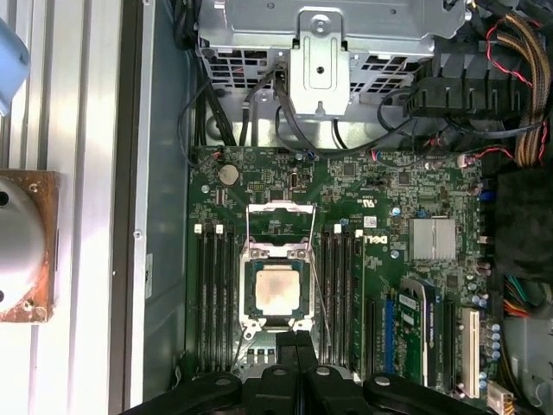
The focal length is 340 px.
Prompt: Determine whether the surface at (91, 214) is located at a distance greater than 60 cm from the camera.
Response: No

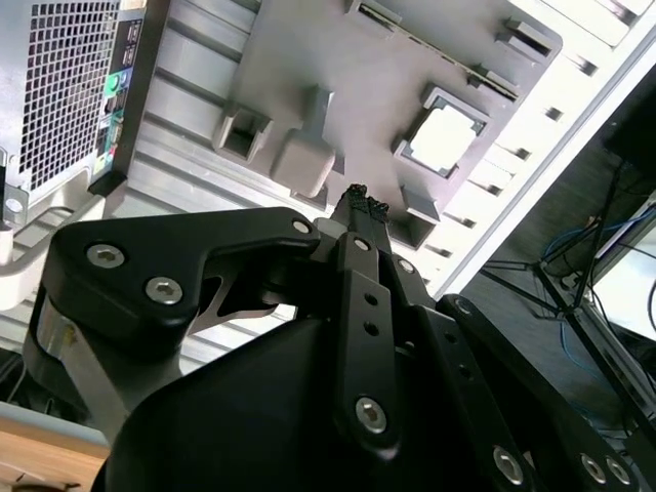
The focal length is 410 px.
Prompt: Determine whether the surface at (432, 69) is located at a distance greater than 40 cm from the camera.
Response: No

